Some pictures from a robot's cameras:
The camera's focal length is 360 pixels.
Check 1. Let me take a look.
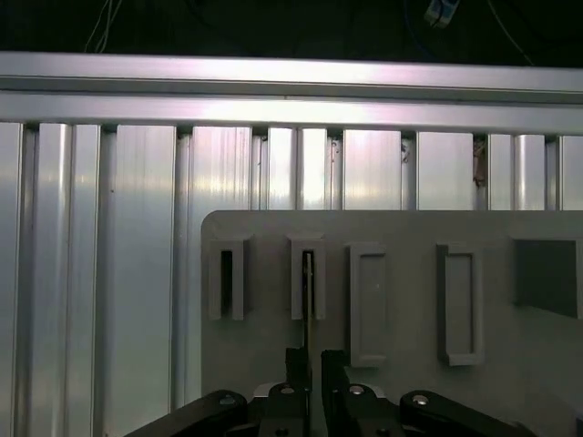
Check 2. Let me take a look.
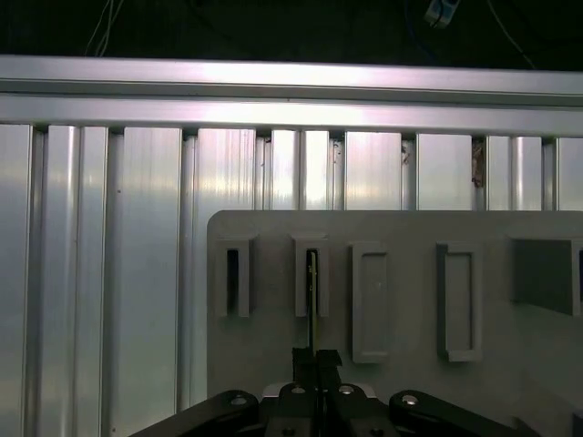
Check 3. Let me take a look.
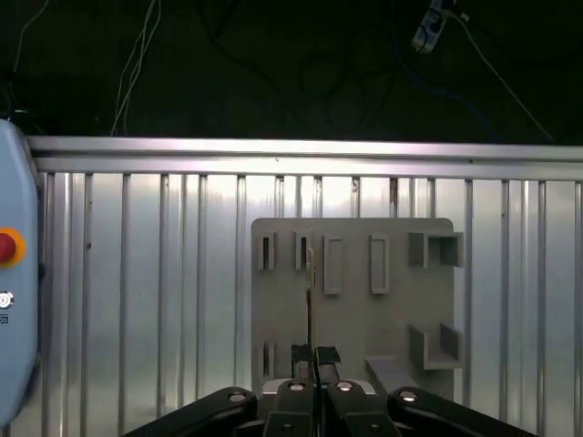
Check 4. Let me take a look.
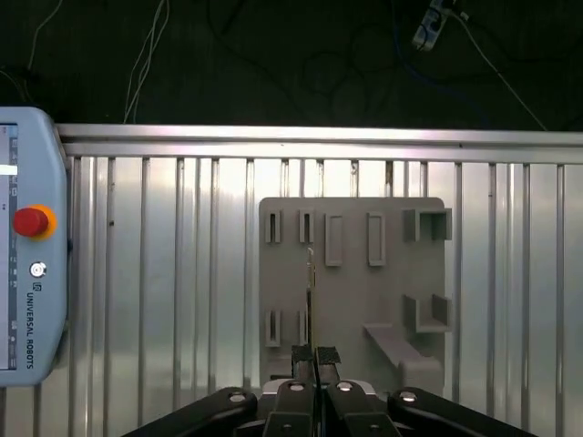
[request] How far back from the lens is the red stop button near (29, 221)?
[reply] Close to 35.7 centimetres.
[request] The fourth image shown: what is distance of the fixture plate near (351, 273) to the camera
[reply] Roughly 40.2 centimetres from the viewpoint.
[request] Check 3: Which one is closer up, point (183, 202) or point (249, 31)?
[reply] The closer one is point (183, 202).
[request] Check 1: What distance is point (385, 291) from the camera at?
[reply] Looks like 17.4 centimetres.
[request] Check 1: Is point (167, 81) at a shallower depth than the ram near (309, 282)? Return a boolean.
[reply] false
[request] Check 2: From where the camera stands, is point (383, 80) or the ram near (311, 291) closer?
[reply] Going with the ram near (311, 291).
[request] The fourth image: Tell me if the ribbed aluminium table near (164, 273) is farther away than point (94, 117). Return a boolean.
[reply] false
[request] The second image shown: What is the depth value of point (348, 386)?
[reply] Around 11.8 centimetres.
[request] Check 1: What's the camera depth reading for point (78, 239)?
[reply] Depth: 18.7 centimetres.
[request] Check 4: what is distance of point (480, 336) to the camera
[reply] 40.9 centimetres from the camera.
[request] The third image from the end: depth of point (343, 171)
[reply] Depth: 19.8 centimetres.
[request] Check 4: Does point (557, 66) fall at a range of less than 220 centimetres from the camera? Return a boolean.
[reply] true
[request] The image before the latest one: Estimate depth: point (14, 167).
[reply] It's about 34.0 centimetres away.
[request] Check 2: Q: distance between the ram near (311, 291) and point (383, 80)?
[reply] ~12.1 centimetres
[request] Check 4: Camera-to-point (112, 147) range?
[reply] 41.2 centimetres or so.
